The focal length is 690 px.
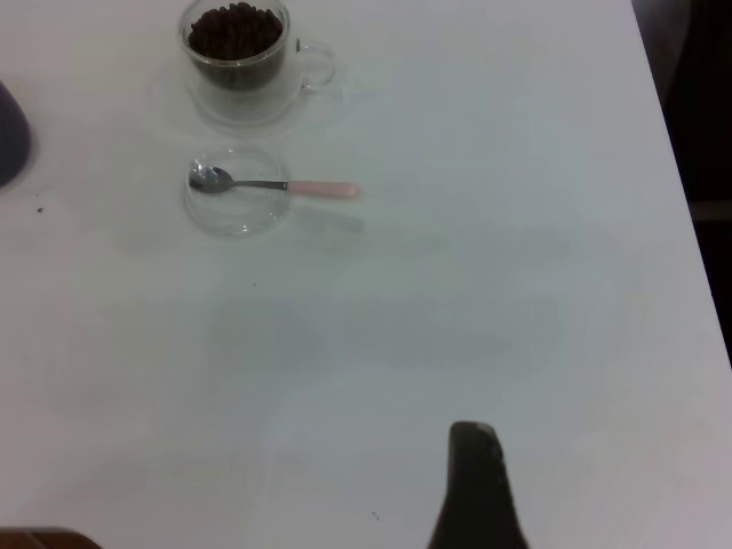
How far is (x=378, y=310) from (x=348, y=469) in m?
0.116

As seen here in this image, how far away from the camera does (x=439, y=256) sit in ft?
1.729

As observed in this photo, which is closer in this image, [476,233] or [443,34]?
[476,233]

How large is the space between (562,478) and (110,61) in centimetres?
50.6

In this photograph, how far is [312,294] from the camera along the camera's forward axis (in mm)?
512

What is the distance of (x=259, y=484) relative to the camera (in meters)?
0.448

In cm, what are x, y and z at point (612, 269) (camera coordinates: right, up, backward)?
(18.8, 0.8, -52.1)

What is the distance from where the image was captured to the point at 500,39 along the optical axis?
633 mm

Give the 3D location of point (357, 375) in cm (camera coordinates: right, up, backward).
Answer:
(-0.2, -6.6, -48.2)

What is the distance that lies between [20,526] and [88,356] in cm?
11.6

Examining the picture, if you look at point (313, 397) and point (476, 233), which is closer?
point (313, 397)

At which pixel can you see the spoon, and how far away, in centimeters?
(273,184), 55.8 centimeters

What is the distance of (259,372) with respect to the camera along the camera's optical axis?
484 mm

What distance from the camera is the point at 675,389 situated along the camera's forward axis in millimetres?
477

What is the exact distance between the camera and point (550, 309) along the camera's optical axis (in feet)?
1.660

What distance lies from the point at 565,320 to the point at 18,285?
399 millimetres

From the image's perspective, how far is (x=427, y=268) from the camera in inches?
20.56

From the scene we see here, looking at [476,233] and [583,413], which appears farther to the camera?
[476,233]
